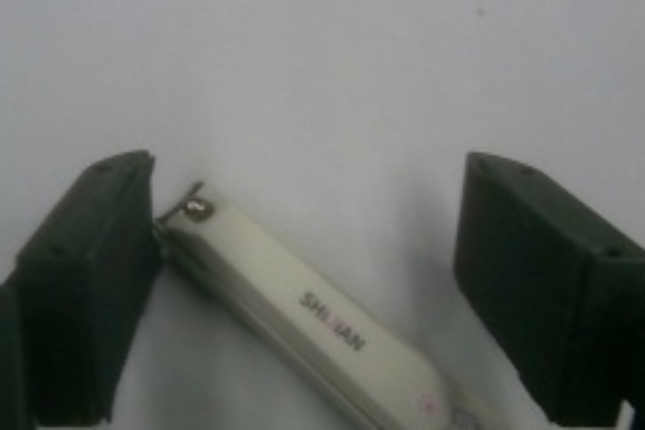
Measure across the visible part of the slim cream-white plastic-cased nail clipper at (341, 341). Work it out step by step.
True size ≈ 1.5 cm
Edge pixels: (310, 381), (366, 311)
Apparent size = √((366 − 310)² + (381 − 311)²) = 90 px
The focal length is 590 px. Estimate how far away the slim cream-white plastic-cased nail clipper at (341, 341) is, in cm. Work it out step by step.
Depth = focal length × true size ÷ apparent size = 590 × 1.5 ÷ 90 = 9.8 cm
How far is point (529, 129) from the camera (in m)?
0.126
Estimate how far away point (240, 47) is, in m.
0.136
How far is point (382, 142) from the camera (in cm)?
12.4
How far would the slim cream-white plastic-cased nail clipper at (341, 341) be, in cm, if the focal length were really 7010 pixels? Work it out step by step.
Depth = focal length × true size ÷ apparent size = 7010 × 1.5 ÷ 90 = 116.8 cm
